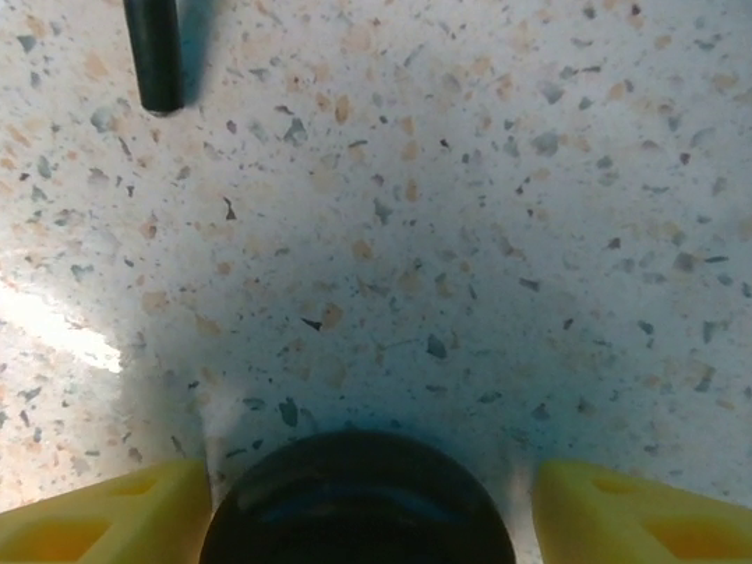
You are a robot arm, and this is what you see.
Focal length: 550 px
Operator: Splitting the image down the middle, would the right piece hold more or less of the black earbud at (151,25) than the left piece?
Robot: less
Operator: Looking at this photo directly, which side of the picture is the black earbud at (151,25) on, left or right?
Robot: left
